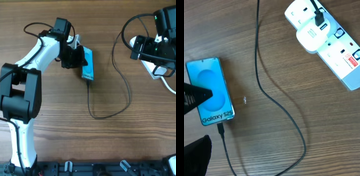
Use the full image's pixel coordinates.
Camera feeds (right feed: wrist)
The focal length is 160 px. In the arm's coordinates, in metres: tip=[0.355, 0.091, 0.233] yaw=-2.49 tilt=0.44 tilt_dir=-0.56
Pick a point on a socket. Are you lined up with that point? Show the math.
Socket: at (338, 46)
Going straight down, the gripper lands at: (306, 101)
Error right in the image ~ 0.060 m
Error up in the image ~ 0.108 m
Image right, in the arm's axes = (cos(yaw), sin(yaw)) = (cos(-2.49), sin(-2.49)) = (-0.795, -0.606)
Image up, in the arm's axes = (-sin(yaw), cos(yaw)) = (0.606, -0.795)
Move = error right * image right + error up * image up = 0.060 * (-0.795, -0.606) + 0.108 * (0.606, -0.795) = (0.018, -0.122) m
Goal = tip + move = (0.355, 0.091) + (0.018, -0.122) = (0.373, -0.031) m
Length of the move = sqrt(0.018**2 + (-0.122)**2) = 0.123 m
Lined up (within 0.02 m)? 0.123 >= 0.02, so no
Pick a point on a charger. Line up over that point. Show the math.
Charger: at (256, 49)
Going straight down, the gripper lands at: (306, 101)
Error right in the image ~ -0.113 m
Error up in the image ~ 0.114 m
Image right, in the arm's axes = (cos(yaw), sin(yaw)) = (cos(-2.49), sin(-2.49)) = (-0.795, -0.606)
Image up, in the arm's axes = (-sin(yaw), cos(yaw)) = (0.606, -0.795)
Move = error right * image right + error up * image up = -0.113 * (-0.795, -0.606) + 0.114 * (0.606, -0.795) = (0.159, -0.022) m
Goal = tip + move = (0.355, 0.091) + (0.159, -0.022) = (0.514, 0.069) m
Length of the move = sqrt(0.159**2 + (-0.022)**2) = 0.161 m
Lined up to begin with (within 0.02 m)? 0.161 >= 0.02, so no
